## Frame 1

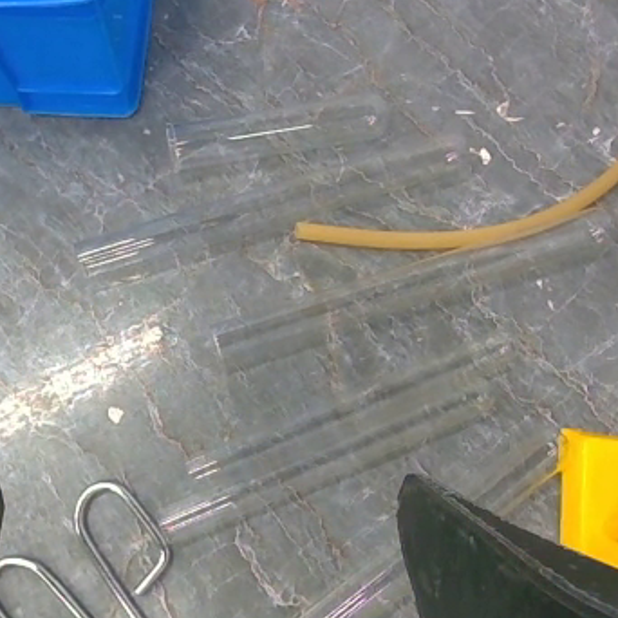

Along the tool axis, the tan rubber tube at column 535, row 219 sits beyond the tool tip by 0.18 meters.
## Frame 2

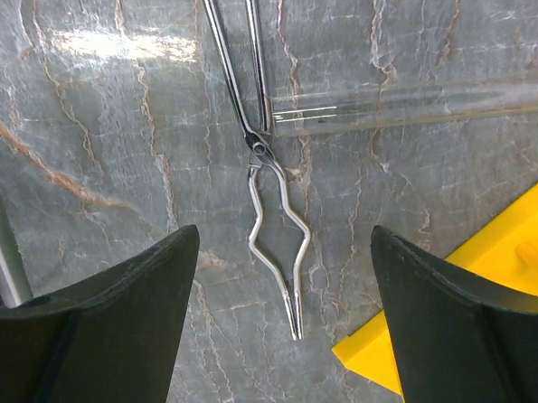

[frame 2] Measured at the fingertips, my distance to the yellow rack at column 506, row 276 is 0.13 meters.
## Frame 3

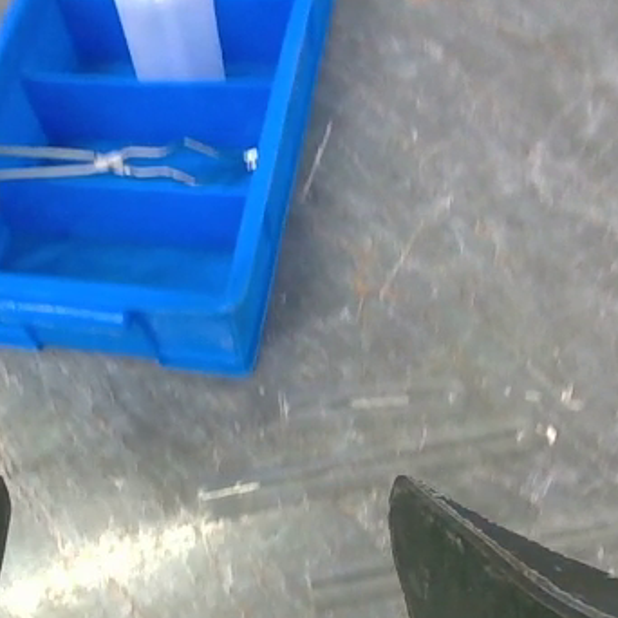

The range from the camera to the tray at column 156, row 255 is 0.45 meters.
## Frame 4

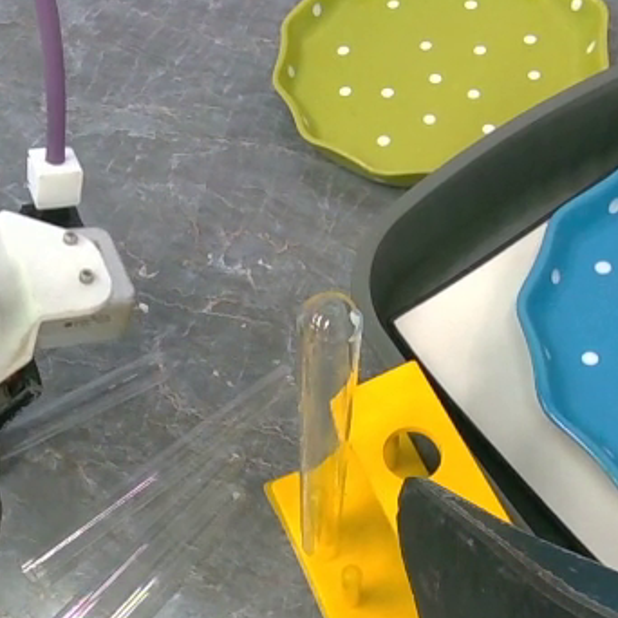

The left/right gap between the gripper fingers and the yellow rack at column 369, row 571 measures 0.08 meters to the right.
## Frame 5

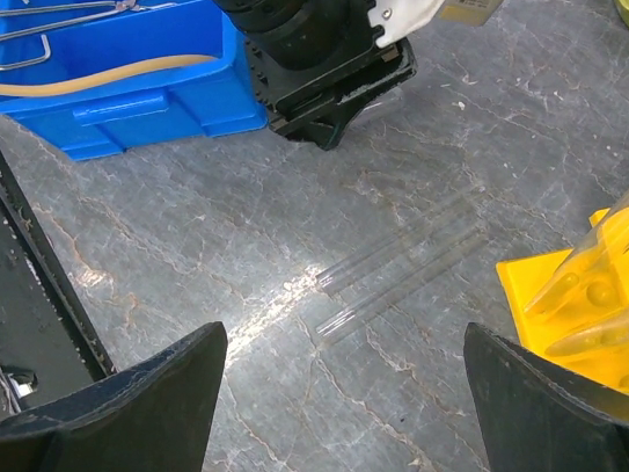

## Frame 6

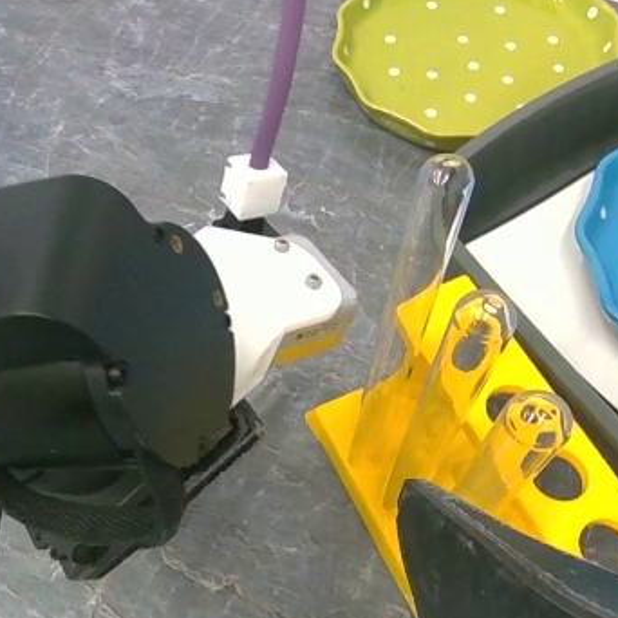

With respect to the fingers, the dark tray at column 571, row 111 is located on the right.
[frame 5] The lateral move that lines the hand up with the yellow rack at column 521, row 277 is 0.12 meters to the right.
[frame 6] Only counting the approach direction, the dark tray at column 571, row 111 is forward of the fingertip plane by 0.31 meters.
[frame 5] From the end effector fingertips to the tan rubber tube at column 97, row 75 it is 0.28 meters.
